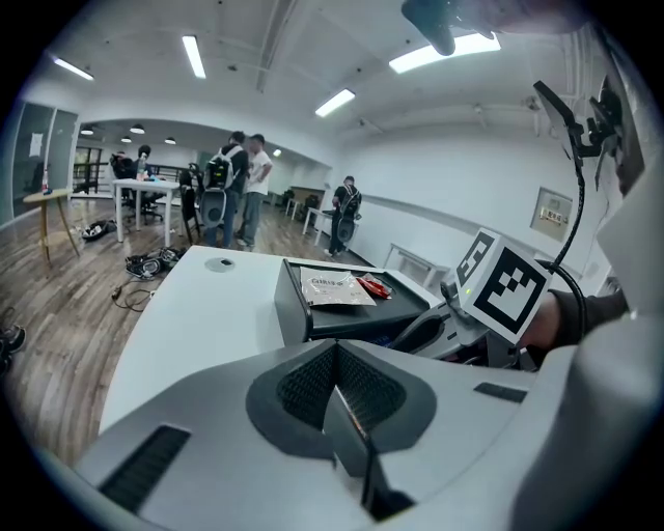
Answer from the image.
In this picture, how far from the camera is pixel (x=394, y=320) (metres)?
0.21
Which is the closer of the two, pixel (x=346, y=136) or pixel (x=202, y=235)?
pixel (x=202, y=235)
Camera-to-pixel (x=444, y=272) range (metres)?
2.00
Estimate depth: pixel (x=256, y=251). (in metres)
2.22
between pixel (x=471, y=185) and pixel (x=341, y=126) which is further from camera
pixel (x=341, y=126)
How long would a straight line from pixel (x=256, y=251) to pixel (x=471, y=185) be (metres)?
3.27
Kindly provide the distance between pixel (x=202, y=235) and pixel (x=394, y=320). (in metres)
2.75
